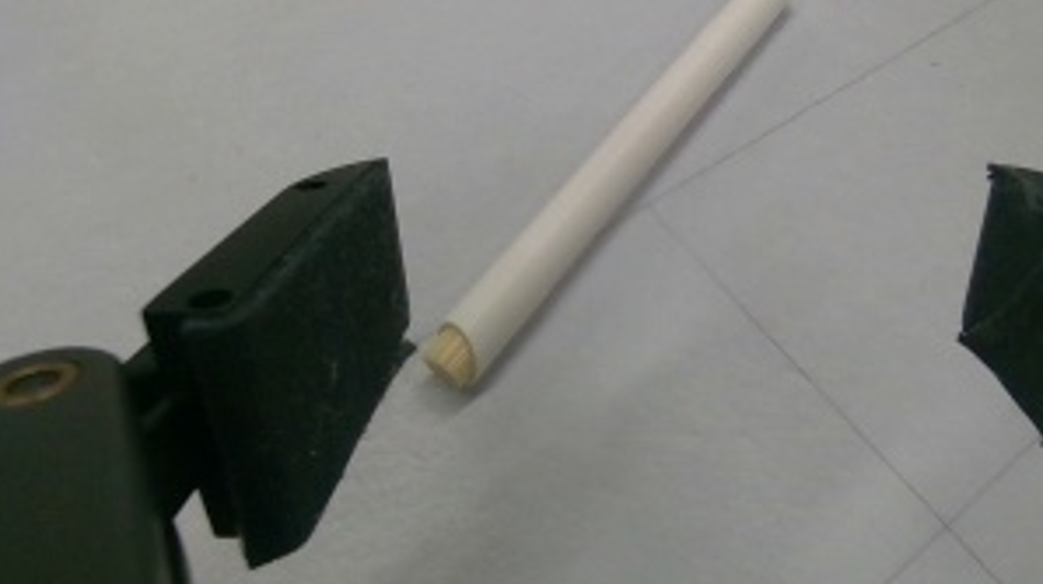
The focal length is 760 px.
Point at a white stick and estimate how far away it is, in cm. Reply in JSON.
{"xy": [614, 176], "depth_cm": 16.9}
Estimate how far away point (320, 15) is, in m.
0.20
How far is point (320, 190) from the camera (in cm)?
9.3
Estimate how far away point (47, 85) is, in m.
0.19
